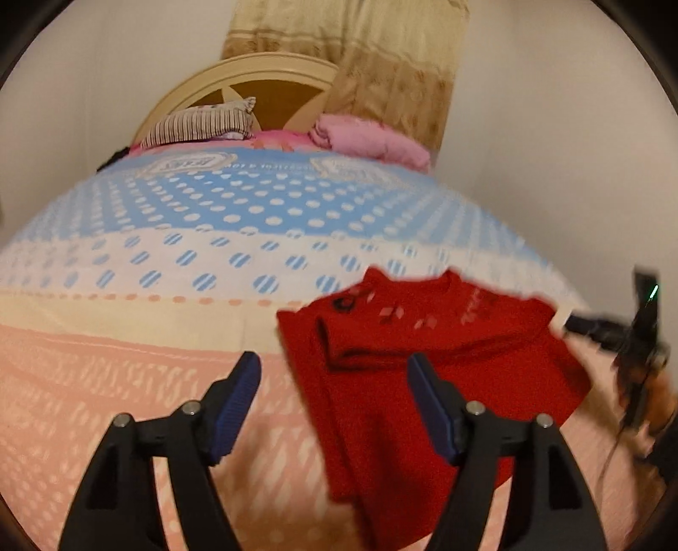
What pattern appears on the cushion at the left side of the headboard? The cushion has a pattern of dark and light stripes.
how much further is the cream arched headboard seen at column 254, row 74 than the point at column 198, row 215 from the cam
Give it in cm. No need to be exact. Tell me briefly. Estimated 67 cm.
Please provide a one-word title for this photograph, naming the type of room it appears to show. Bedroom
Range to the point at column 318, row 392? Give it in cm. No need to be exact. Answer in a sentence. It's about 18 cm away.
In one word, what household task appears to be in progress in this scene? Folding
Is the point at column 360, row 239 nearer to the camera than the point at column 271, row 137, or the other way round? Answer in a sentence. The point at column 360, row 239 is nearer the lens.
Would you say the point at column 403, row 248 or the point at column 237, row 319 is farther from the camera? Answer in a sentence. It would be the point at column 403, row 248.
